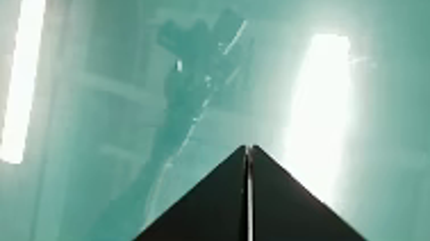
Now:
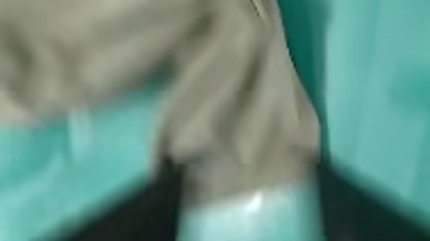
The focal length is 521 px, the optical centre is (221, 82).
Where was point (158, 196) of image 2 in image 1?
on the gripper
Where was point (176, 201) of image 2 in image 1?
on the gripper
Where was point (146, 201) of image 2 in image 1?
on the gripper
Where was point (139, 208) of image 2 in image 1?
on the gripper
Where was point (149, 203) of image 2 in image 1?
on the gripper
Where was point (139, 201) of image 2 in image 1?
on the gripper
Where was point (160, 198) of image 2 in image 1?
on the gripper
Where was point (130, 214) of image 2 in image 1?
on the gripper
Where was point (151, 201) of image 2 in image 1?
on the gripper
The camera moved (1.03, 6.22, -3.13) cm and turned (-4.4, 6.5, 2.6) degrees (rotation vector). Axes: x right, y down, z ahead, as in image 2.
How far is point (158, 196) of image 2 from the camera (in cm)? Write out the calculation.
Match in image 1: it moves with the camera, so can't triangulate
Depth by eye ≈ 12.5 cm
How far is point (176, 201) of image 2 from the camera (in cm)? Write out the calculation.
Match in image 1: it moves with the camera, so can't triangulate
Depth by eye ≈ 12.5 cm
